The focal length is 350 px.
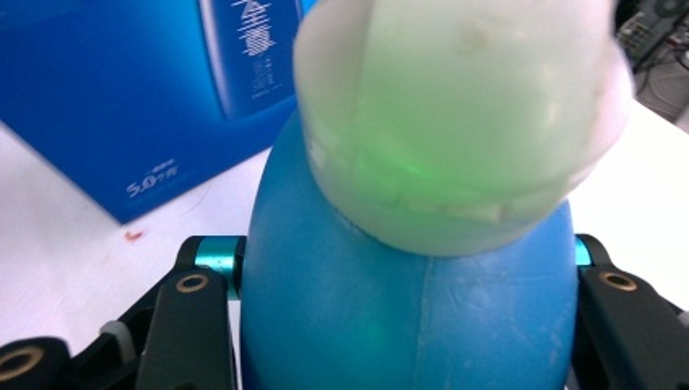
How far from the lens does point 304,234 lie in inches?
2.68

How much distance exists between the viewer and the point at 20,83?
0.143 metres

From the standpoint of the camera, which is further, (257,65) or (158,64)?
(257,65)

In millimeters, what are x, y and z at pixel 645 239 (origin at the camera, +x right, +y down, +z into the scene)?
(219, 32, 253)

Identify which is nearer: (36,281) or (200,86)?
(200,86)

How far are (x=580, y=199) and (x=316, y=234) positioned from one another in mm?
275

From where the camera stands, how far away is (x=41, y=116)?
0.513 feet

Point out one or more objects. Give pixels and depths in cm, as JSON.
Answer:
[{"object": "white cap", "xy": [454, 114], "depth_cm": 6.5}]

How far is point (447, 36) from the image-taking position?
6.9cm

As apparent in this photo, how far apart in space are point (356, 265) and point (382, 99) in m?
0.031

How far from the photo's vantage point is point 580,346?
0.070 meters

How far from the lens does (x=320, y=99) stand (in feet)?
0.227

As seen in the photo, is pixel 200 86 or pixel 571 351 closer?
pixel 571 351

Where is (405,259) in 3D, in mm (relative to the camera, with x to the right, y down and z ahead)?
(11, 11, 62)

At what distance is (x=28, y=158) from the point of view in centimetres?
26.3

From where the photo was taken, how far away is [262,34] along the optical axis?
0.196 metres

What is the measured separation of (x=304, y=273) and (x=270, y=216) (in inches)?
0.60
